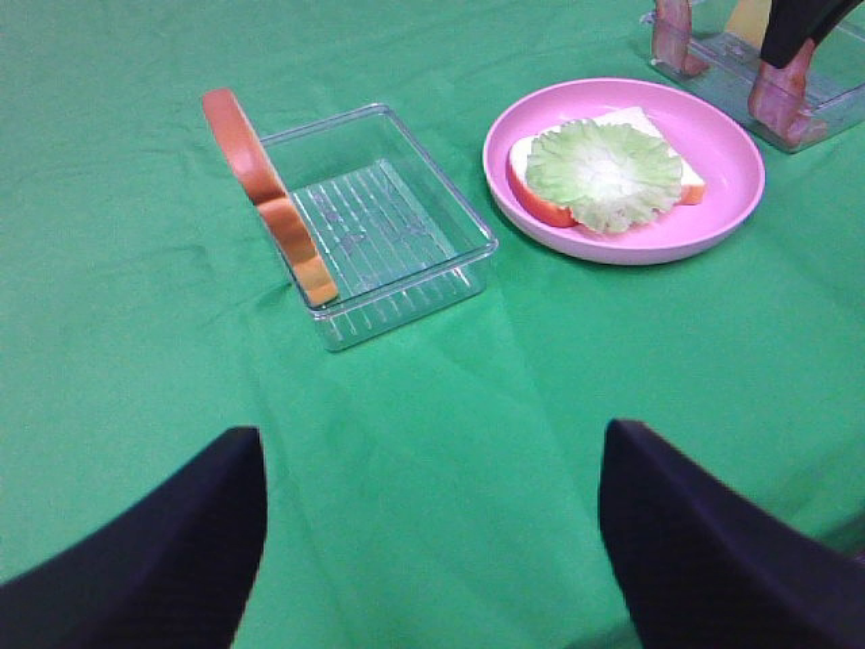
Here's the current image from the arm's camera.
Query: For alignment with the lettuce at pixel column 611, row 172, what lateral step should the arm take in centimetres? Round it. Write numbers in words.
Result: Fourteen centimetres to the right
